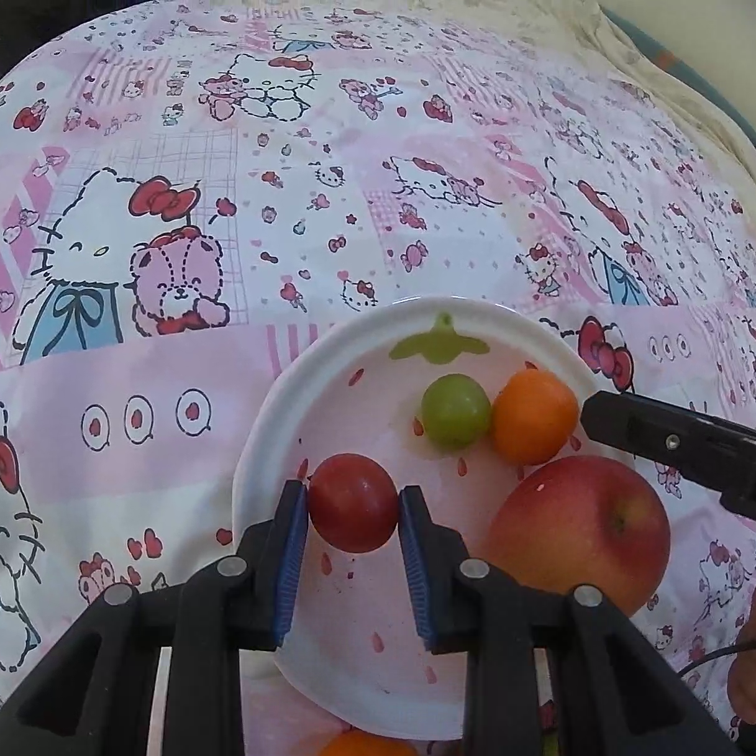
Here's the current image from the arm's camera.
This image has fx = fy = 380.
Prompt: How does the big red apple compare with the green grape in distance from the camera? Answer farther or closer.
Response: closer

Prompt: Versus the big red apple, is the white plate near (256, 448) further right or further left in the image?
Response: left

Prompt: Keeping the white plate near (256, 448) where it is, which way must the green grape be moved to reach it, right or left?
Response: left

Prompt: Looking at this image, is the big red apple placed to the right or the left of the small red fruit near (353, 497)?
Response: right

Prompt: So the gripper opens to 0.05m. Is the green grape narrow enough for it? True or false?
Response: true

Prompt: To get to the big red apple, does the green grape need to travel up or down in the frame?
Response: down

